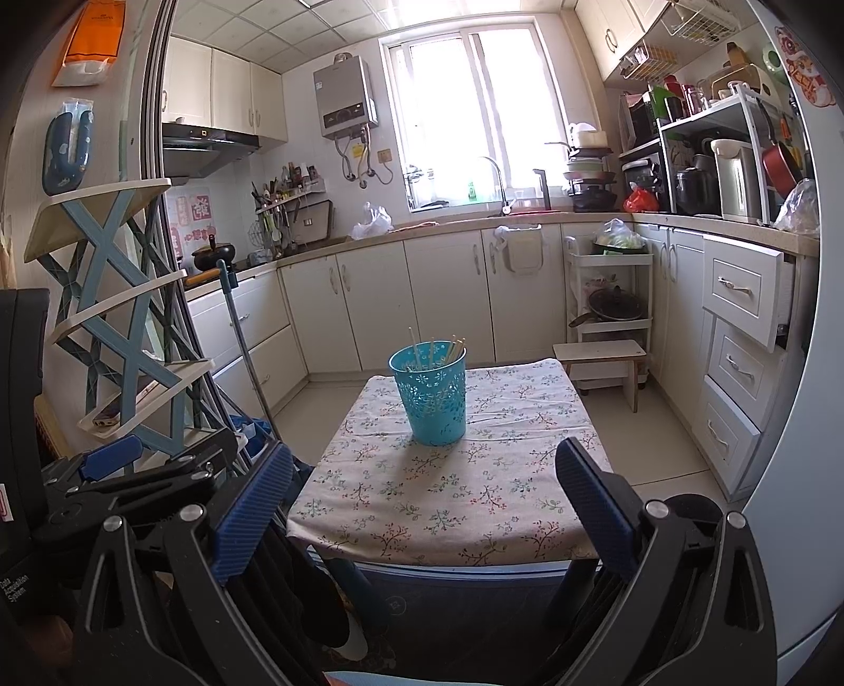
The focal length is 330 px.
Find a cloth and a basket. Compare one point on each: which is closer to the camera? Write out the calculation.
Cloth: pixel (485, 498), depth ~ 43.0 cm
Basket: pixel (432, 396), depth ~ 52.4 cm
Compare the depths: 43.0 < 52.4
Closer to the camera: cloth
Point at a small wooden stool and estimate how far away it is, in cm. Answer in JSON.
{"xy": [602, 351], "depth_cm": 113.9}
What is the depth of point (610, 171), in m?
1.302
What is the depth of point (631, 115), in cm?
101.1
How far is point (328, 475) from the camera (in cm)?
52.4
